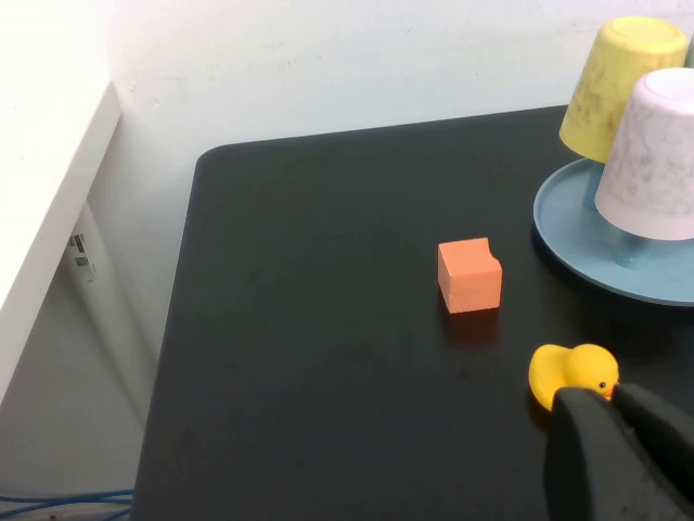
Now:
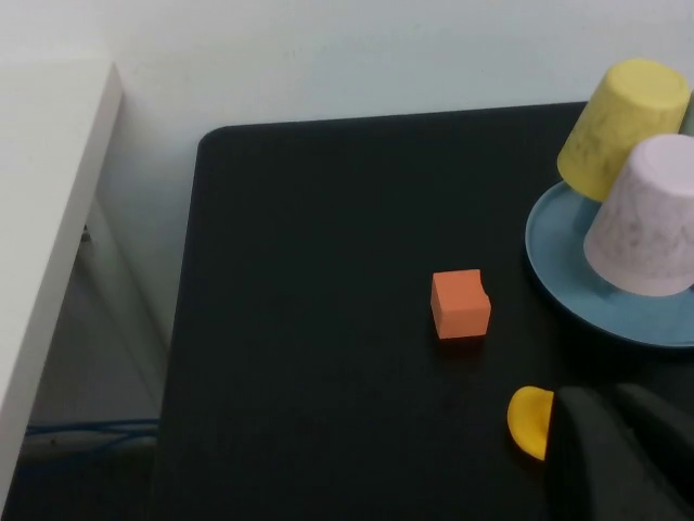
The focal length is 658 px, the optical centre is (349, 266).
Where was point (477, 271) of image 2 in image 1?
[485, 239]
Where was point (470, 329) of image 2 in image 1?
[481, 301]
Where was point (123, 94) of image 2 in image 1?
[121, 115]
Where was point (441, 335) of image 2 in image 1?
[452, 310]
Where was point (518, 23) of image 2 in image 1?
[508, 23]
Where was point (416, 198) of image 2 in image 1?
[418, 191]
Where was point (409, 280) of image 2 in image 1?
[414, 261]
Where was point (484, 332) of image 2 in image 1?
[497, 304]
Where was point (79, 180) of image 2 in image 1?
[72, 174]
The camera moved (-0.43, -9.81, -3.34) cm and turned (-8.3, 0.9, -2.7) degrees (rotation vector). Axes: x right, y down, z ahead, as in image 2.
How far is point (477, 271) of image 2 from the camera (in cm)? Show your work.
Match in image 1: (485, 239)
Lens distortion: small
With the camera's turn undone = (485, 239) rotated by (8.3, -0.9, 2.7) degrees = (480, 149)
Parallax in y = 149 - 271 = -122 px
Pixels from centre = 149 - 266 = -117 px
Depth = (focal length × move down - pixels from centre × move ahead) / parallax = (658 × (-9.81) - (-117) × (-3.34)) / (-122) = (-6454.98 - 390.78) / (-122) = -6845.76 / (-122) = 56.1 cm
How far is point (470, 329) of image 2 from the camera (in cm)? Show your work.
Match in image 1: (481, 301)
Lens distortion: small
With the camera's turn undone = (481, 301) rotated by (8.3, -0.9, 2.7) degrees = (471, 211)
Parallax in y = 211 - 329 = -118 px
Pixels from centre = 211 - 266 = -55 px
Depth = (focal length × move down - pixels from centre × move ahead) / parallax = (658 × (-9.81) - (-55) × (-3.34)) / (-118) = (-6454.98 - 183.7) / (-118) = -6638.68 / (-118) = 56.3 cm
